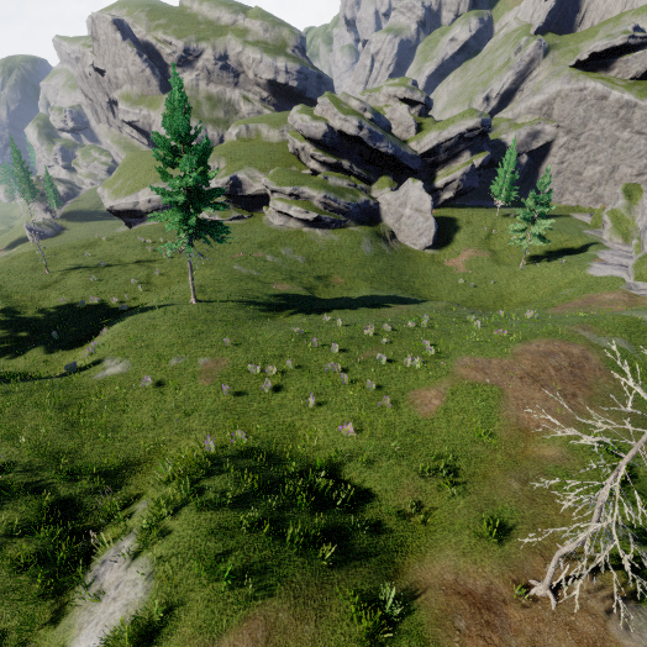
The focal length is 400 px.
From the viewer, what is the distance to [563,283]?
39408 millimetres

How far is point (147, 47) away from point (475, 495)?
83.2 m

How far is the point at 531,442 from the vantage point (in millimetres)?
16369

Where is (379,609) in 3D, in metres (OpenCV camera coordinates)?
(1.37, 7.00, 10.08)

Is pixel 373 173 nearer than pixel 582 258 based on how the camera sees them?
No

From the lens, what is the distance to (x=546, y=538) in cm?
1187

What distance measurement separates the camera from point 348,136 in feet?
168

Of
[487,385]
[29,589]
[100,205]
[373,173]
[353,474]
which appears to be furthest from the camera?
[100,205]

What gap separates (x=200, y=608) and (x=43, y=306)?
29937 mm

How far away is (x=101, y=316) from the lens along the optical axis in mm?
29673

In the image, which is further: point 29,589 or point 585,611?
point 29,589

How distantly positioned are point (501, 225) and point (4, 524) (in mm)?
58152

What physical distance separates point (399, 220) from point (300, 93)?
3274cm

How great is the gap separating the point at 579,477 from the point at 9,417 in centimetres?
2267

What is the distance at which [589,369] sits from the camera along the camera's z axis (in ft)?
67.2

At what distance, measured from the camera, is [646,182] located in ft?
172

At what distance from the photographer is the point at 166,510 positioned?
471 inches

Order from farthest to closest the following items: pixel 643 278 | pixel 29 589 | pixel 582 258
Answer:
pixel 582 258 → pixel 643 278 → pixel 29 589

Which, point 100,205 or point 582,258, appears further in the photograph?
point 100,205

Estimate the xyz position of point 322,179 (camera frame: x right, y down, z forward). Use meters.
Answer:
(-0.13, -19.22, 51.71)

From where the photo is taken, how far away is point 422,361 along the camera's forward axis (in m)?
22.2

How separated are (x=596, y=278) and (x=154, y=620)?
4170 centimetres

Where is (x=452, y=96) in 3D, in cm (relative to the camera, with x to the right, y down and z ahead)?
(2530, -4468, 7632)
